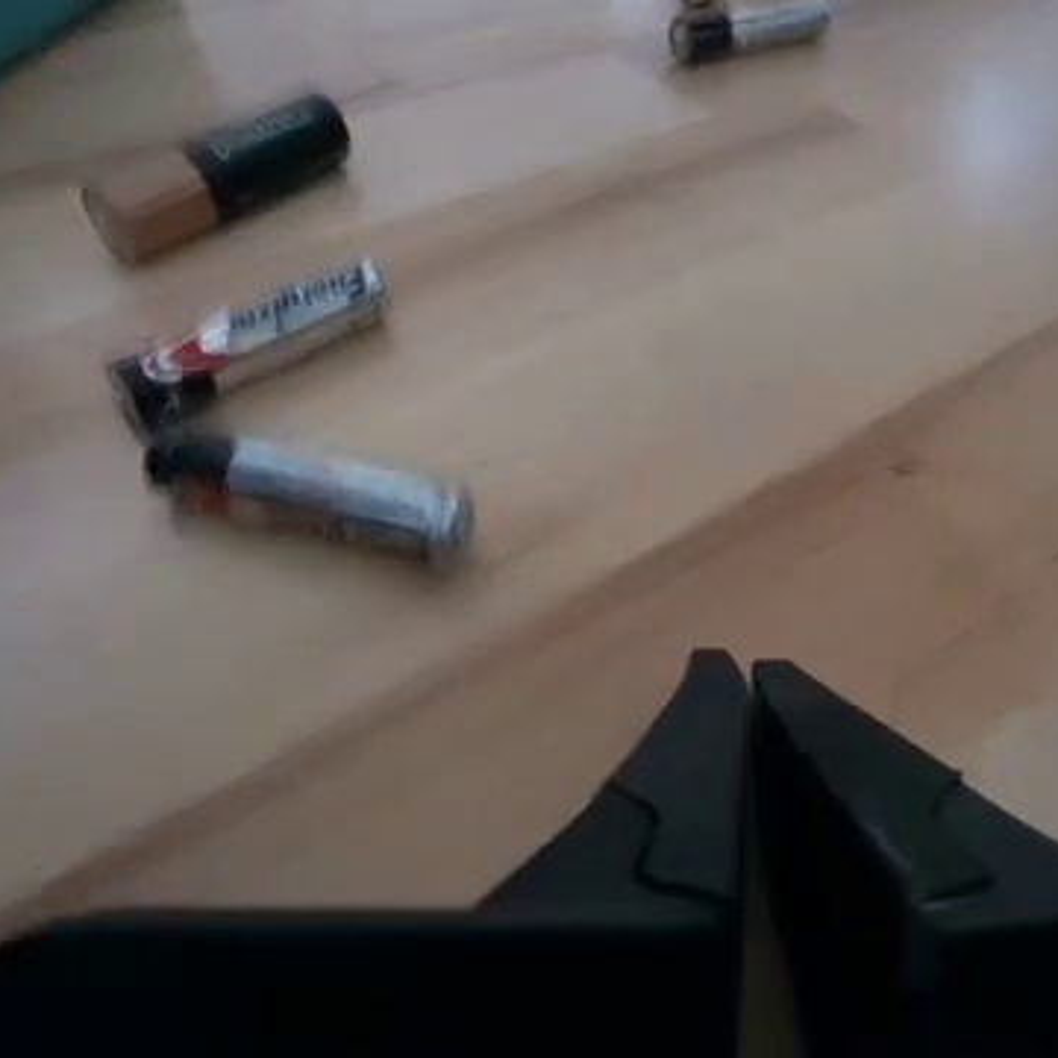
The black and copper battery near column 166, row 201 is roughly 1.6 centimetres across.
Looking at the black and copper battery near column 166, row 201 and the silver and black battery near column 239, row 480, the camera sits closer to the silver and black battery.
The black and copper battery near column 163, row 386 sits 13.2 centimetres from the camera.
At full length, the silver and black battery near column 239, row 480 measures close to 4.3 centimetres.
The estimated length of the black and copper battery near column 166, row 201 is 4.6 centimetres.
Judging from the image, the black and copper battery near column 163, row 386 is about 4.2 centimetres long.
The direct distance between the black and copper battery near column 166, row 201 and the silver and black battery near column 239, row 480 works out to 6.6 centimetres.
